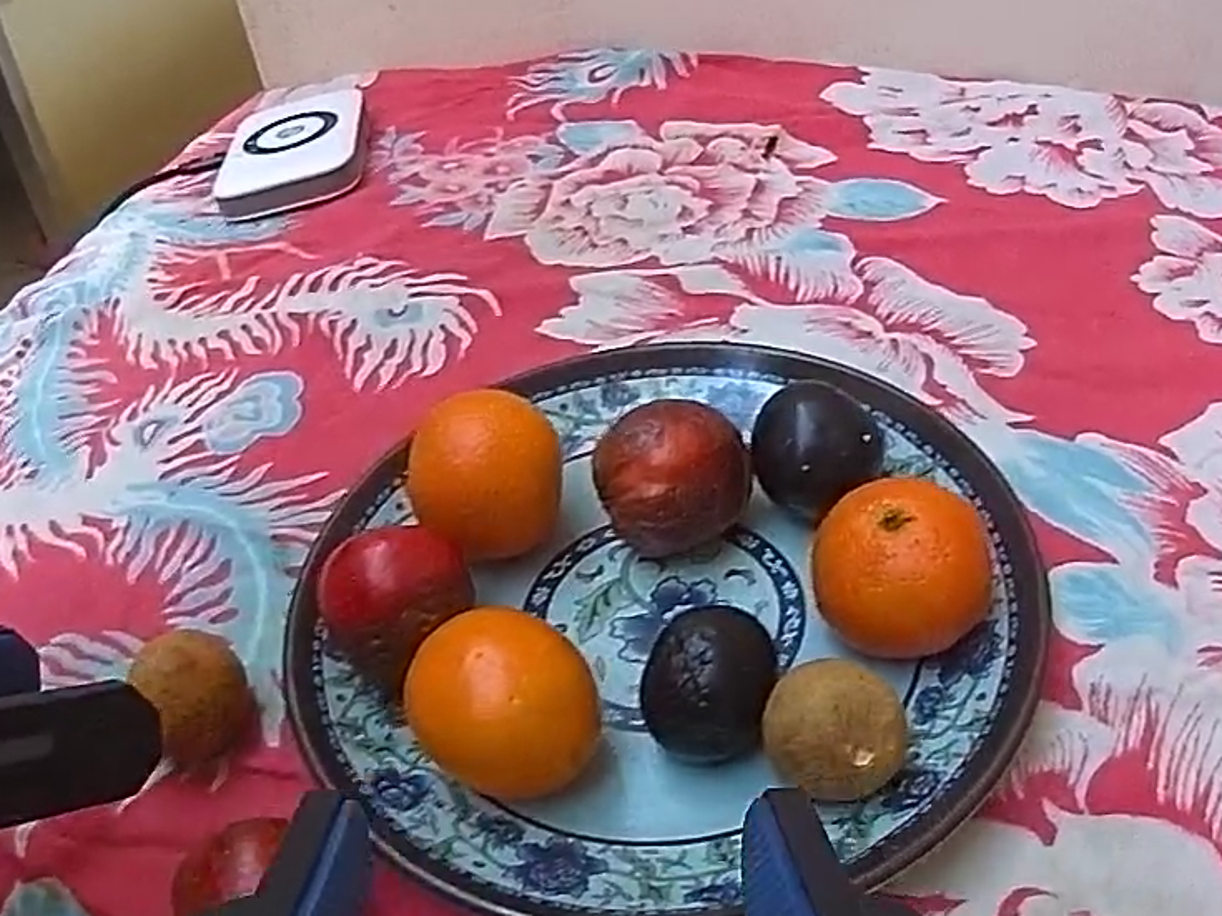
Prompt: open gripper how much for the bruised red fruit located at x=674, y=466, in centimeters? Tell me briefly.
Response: Around 3.1 cm across.

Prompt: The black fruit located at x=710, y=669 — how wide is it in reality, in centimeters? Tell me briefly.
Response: 2.1 cm wide.

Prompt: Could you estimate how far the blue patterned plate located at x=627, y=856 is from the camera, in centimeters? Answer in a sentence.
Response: The depth is 16.7 cm.

